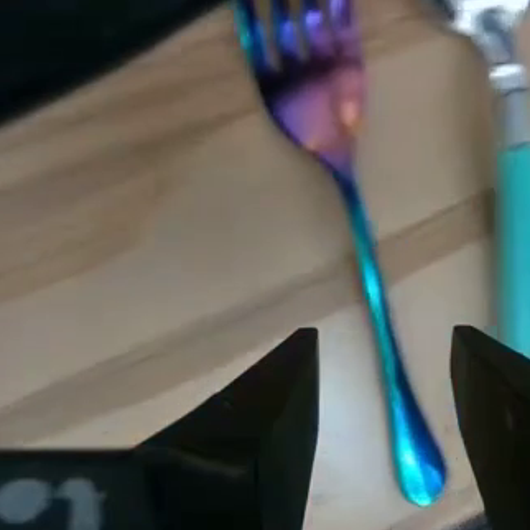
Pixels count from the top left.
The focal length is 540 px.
Q1. Which side of the frame, left or right, is free of the iridescent fork near [361, 236]?
A1. Left

Q2. Interpolating halfway from the teal-handled spoon near [522, 219] toward the iridescent fork near [361, 236], is the new point to the left or right of where you started?
A2. Left

Q3. Which side, right or left, should the arm veer to deliberately nudge the teal-handled spoon near [522, 219]?
A3. Right

